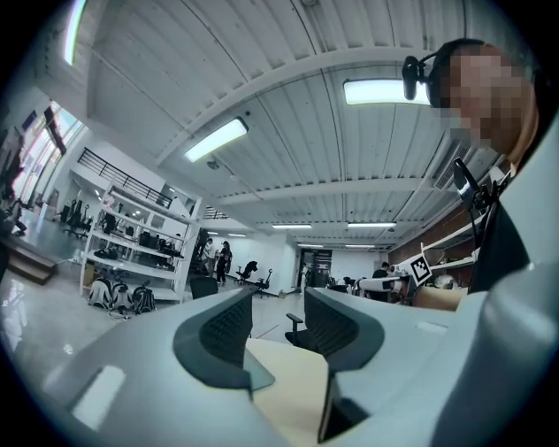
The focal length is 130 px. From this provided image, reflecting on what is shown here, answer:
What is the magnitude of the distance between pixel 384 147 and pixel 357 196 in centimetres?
131.8

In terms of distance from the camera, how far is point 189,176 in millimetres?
2844

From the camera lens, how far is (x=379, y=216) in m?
3.184

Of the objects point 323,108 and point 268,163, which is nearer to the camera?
point 323,108

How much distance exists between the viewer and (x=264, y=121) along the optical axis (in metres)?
1.444

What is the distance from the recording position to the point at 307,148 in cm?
175.8

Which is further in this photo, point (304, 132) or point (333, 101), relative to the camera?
point (304, 132)

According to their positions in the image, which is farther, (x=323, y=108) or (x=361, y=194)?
(x=361, y=194)

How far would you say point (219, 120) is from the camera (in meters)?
1.455

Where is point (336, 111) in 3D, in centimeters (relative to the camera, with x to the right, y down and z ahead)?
(63.5, -124.9, 116.2)

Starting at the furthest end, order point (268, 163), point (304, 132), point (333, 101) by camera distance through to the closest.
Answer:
point (268, 163)
point (304, 132)
point (333, 101)

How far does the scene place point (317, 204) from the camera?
10.635ft

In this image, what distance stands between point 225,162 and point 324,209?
2.609 m

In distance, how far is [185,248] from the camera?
2.801 m

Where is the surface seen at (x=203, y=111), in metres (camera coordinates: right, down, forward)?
(-0.993, -1.465, 1.296)

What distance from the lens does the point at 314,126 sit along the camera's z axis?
140.7 centimetres

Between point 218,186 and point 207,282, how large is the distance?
2.489 m

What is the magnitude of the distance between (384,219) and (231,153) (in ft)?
13.905

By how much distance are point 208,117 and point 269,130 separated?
0.791 metres

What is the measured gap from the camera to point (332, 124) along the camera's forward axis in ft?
4.354

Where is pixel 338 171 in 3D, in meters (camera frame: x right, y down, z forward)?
(0.998, -0.889, 2.073)

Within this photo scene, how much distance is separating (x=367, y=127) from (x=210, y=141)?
1916mm

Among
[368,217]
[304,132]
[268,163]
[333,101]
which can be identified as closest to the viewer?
[333,101]
